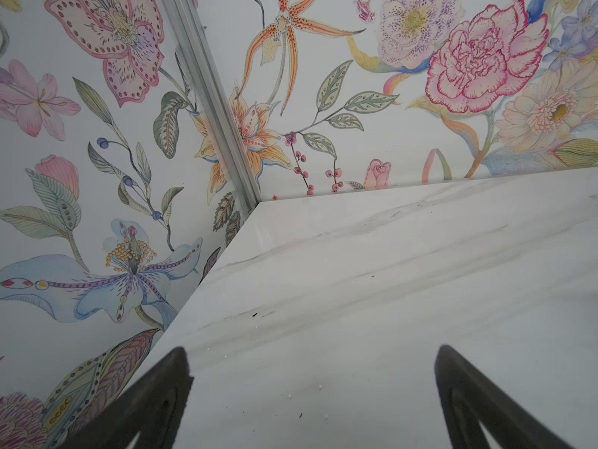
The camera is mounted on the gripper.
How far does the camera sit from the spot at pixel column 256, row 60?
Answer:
43.8cm
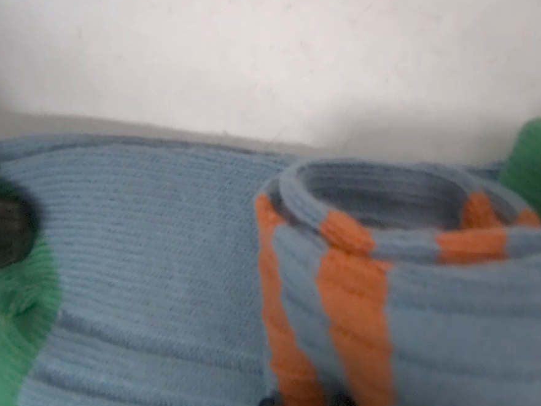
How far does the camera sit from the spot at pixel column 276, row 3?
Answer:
9.5cm
